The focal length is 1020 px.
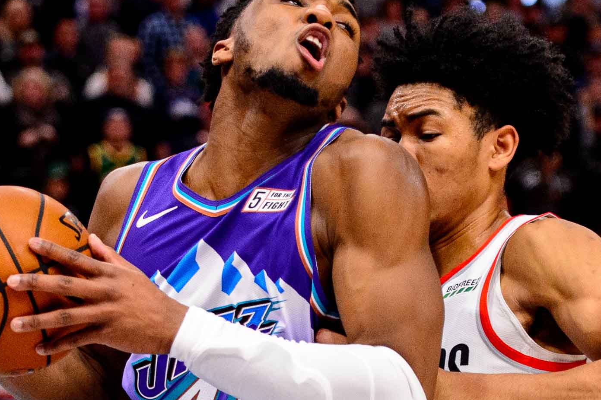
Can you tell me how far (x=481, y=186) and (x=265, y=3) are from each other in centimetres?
99

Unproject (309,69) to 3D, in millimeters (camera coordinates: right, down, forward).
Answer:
(23, -347, 2720)

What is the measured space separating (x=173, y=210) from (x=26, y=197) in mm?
527

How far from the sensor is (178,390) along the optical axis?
2.60m

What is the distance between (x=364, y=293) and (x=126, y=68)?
272 inches

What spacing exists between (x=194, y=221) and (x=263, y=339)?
0.63 m

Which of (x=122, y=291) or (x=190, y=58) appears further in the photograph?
(x=190, y=58)

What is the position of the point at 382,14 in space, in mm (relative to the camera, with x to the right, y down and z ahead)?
(944, -2144, 11816)

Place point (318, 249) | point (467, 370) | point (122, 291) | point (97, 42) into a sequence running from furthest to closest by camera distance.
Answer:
1. point (97, 42)
2. point (467, 370)
3. point (318, 249)
4. point (122, 291)

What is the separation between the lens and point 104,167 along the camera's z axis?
8256 millimetres

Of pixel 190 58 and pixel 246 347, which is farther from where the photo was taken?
pixel 190 58

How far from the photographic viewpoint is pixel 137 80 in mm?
9208

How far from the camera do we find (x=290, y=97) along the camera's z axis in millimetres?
2718

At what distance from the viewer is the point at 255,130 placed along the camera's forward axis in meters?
2.80

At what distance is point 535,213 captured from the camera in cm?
951

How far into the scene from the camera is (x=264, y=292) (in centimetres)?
253

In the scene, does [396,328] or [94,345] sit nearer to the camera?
[396,328]

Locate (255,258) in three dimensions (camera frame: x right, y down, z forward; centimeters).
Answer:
(-11, 15, 256)

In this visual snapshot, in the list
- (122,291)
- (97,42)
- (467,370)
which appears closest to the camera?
(122,291)

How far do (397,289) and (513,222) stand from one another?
3.27 ft

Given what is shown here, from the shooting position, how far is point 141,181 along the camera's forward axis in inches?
118

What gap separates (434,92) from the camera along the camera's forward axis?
343 centimetres

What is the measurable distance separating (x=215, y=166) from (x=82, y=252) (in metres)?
0.65
